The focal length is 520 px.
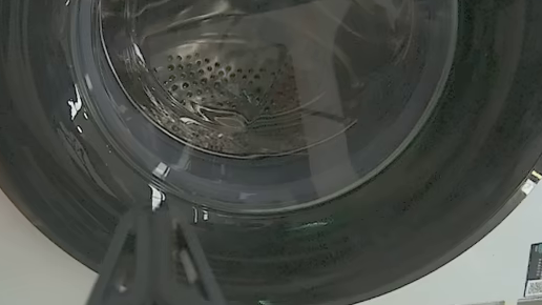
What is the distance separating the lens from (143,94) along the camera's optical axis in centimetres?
41.9

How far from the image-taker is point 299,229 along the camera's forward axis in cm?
43.1

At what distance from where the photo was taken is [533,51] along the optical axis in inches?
14.09

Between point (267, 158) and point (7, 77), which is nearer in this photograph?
point (7, 77)

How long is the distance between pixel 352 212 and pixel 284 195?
0.181 ft

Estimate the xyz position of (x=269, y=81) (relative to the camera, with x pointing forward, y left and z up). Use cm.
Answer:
(41.8, 0.2, 5.7)

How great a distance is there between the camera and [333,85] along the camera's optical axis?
41.2 centimetres

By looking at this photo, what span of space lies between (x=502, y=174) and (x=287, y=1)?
0.196 metres

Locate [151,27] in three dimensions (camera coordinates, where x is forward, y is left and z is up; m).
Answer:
(0.397, 0.095, 0.100)

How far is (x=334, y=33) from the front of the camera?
0.397 m

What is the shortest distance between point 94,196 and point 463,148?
0.914 ft

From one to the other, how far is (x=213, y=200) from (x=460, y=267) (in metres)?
0.226

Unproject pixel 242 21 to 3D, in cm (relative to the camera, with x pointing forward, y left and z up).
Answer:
(39.8, 2.3, 10.2)

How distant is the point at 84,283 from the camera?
0.482m

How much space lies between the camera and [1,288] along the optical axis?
48.5 centimetres

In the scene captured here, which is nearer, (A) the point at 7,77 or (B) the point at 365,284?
(A) the point at 7,77

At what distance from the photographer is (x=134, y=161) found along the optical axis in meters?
0.433

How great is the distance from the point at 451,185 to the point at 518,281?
6.07 inches

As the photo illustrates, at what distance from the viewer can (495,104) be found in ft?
1.248
